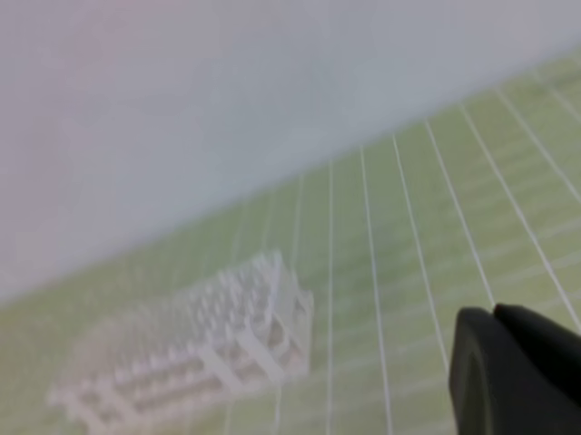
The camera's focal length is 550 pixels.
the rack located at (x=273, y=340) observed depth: 0.464 m
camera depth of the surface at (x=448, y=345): 0.420 m
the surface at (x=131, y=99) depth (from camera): 0.796 m
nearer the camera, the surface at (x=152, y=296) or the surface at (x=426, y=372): The surface at (x=426, y=372)
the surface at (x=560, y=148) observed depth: 0.543 m
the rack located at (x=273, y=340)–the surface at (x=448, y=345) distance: 0.140 m
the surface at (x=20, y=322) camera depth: 0.907 m
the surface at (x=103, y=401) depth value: 0.518 m
